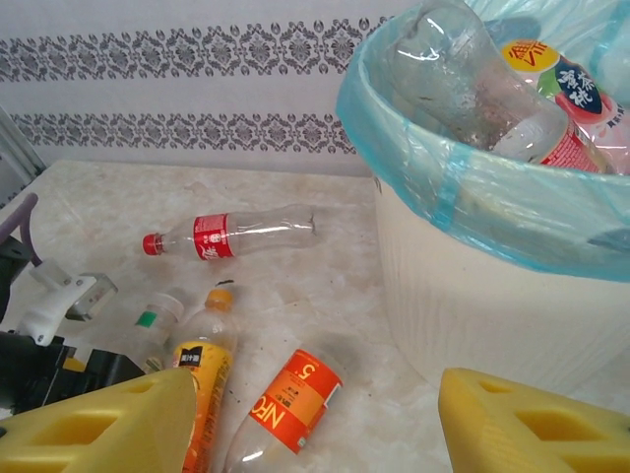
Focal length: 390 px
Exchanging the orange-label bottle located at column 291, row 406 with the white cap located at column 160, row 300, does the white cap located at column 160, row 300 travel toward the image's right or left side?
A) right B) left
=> A)
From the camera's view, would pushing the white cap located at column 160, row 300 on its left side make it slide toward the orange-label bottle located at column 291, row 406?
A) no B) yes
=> B)
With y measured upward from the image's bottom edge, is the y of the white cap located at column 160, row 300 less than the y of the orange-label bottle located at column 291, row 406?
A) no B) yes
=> A)
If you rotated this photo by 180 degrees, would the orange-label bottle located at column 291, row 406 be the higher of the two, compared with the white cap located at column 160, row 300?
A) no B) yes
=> B)
